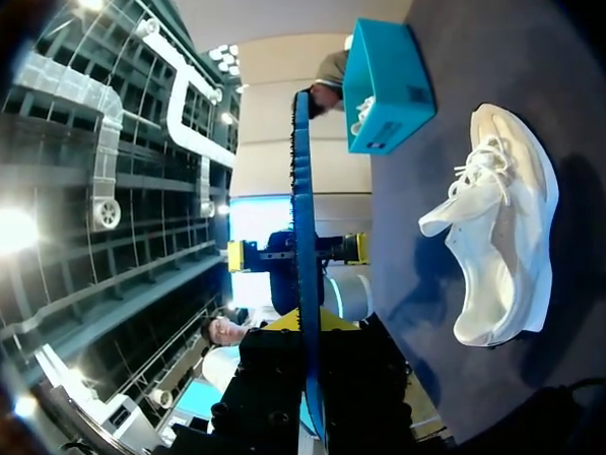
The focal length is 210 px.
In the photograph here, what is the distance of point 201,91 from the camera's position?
15.767ft

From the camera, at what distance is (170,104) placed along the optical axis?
12.779ft

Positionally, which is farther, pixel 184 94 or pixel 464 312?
pixel 184 94

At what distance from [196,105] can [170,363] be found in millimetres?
8273

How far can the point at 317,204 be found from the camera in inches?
81.23

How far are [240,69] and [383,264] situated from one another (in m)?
2.498

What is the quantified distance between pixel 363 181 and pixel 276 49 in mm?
1712

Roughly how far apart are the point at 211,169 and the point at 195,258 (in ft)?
10.127

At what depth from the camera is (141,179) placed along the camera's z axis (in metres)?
4.230

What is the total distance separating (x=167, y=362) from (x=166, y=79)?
8520 millimetres

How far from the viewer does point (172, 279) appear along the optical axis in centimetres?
531.7

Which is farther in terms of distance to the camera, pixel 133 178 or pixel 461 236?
pixel 133 178

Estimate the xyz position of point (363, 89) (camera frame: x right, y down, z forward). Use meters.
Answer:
(0.232, -0.540, 0.687)

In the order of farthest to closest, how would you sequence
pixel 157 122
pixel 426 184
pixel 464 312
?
pixel 157 122, pixel 426 184, pixel 464 312

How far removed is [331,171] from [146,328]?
6.300m

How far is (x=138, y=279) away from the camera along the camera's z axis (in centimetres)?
457.8

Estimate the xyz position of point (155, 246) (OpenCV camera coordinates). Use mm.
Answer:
(-4314, 534, 5168)

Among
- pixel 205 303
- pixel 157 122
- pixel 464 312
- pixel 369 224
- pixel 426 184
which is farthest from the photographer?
pixel 205 303

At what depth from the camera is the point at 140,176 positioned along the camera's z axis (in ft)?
13.703

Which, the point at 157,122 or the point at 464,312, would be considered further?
the point at 157,122

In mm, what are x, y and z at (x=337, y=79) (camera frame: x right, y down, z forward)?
(196, -882, 1042)

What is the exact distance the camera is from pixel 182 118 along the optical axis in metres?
4.846

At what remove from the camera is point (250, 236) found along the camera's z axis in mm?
1931
